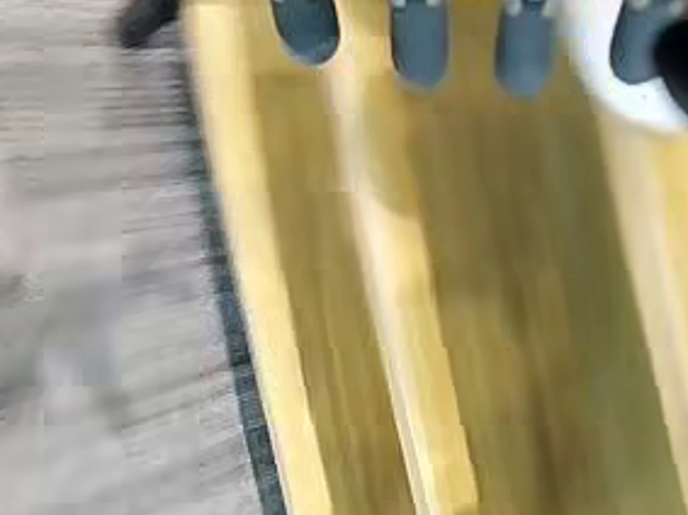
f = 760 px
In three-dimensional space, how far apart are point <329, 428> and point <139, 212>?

about 8 inches

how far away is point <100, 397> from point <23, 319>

about 3 inches

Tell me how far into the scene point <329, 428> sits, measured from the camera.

about 22 inches

